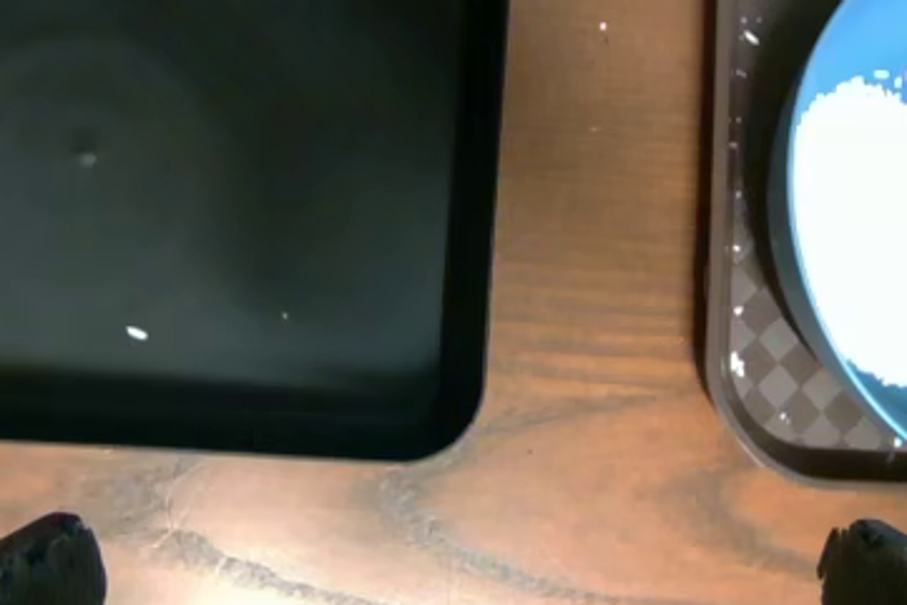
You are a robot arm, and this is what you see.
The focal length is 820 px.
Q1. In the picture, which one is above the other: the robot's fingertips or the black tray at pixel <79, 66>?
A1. the black tray at pixel <79, 66>

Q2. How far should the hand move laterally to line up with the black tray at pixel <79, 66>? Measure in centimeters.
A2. left by 12.7 centimeters

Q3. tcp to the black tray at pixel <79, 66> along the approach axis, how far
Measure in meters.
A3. 0.203 meters

